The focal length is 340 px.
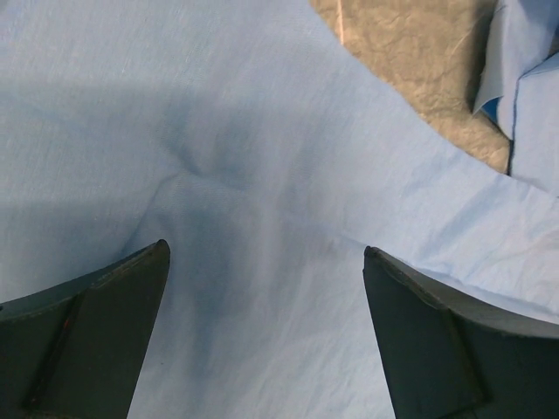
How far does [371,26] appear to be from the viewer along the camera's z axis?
0.648 feet

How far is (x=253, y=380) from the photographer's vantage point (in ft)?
0.63

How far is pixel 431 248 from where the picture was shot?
24.9cm

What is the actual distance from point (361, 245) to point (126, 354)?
5.86 inches

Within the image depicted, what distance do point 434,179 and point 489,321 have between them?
0.617 feet

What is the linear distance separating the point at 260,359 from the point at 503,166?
24.6cm

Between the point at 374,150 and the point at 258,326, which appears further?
the point at 374,150

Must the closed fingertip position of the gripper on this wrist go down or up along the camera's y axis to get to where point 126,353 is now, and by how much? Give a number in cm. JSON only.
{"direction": "down", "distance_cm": 2.8}

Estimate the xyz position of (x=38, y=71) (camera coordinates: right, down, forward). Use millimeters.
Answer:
(-90, -53, 127)

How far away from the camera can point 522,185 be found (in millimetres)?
296

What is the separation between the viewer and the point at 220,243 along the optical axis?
0.17 metres

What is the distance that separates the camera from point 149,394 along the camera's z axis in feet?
0.54

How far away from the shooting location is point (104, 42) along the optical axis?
0.14 meters

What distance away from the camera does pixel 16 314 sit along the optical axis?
7.2cm

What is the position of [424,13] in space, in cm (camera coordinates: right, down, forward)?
(9.4, -12.7, 21.6)

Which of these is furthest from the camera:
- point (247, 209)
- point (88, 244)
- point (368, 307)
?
point (368, 307)

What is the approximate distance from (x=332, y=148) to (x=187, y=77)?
0.285ft

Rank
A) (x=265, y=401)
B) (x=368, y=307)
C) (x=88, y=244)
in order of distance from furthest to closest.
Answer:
1. (x=368, y=307)
2. (x=265, y=401)
3. (x=88, y=244)

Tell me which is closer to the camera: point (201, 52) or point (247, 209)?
point (201, 52)

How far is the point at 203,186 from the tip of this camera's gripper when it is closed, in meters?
0.04

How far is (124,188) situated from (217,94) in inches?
2.39

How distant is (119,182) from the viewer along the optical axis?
14.6 centimetres

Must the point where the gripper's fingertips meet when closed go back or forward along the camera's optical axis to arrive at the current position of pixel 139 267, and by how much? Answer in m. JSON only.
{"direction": "back", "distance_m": 0.030}

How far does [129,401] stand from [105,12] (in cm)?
14.6

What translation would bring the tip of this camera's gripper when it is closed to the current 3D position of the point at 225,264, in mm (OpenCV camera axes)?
(-21, 9, 25)

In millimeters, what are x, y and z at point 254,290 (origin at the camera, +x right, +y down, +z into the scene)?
(-13, 42, 184)

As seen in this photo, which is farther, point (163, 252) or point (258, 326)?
point (258, 326)
